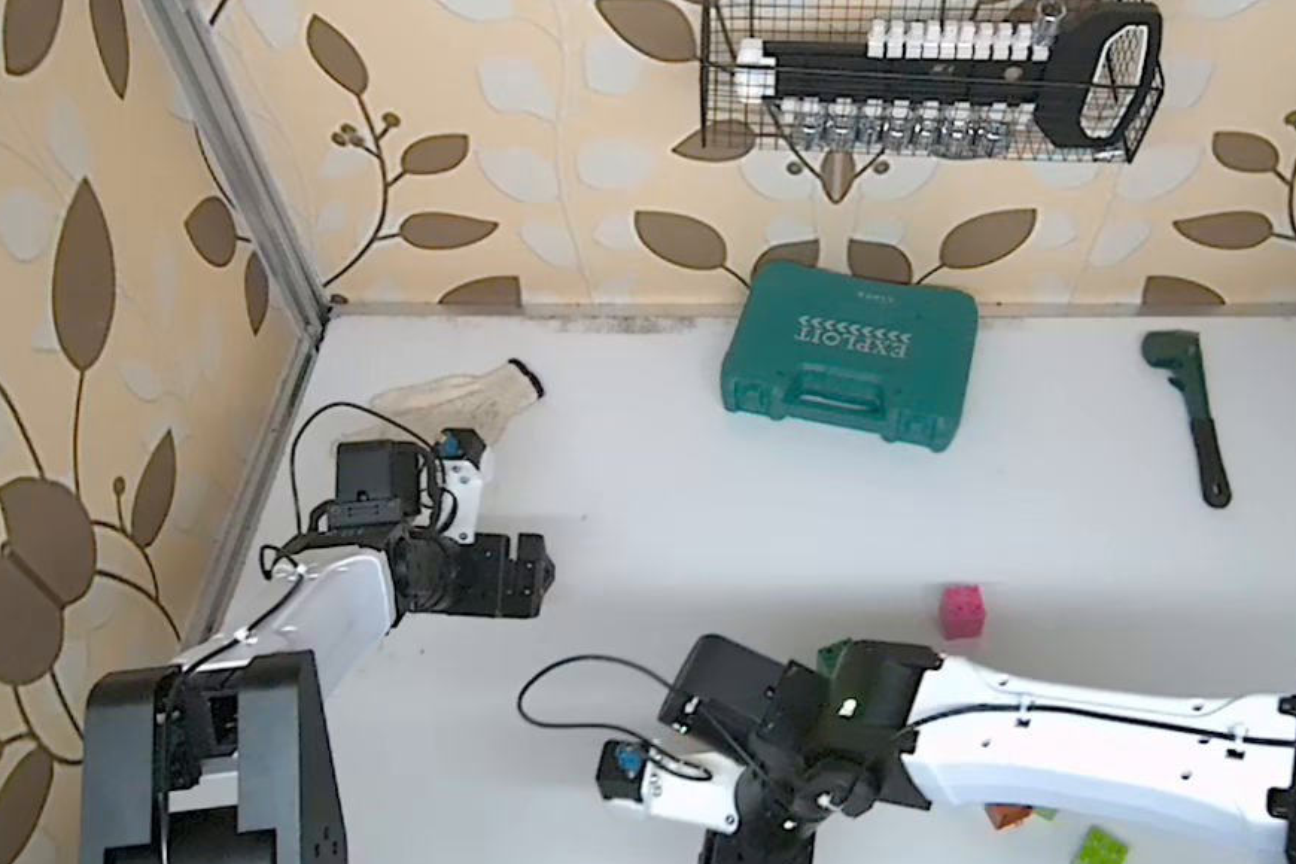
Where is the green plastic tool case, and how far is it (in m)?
(861, 350), 1.129 m
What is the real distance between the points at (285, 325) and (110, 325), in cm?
33.3
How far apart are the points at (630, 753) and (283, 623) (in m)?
0.229
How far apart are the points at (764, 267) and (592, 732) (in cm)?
65.8
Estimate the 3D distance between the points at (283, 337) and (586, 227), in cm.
38.6
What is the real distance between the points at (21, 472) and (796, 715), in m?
0.615
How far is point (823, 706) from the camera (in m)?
0.593
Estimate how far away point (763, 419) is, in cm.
113.2
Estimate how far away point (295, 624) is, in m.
0.551
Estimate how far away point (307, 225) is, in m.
1.183
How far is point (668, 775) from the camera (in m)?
0.677
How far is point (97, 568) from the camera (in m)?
0.897
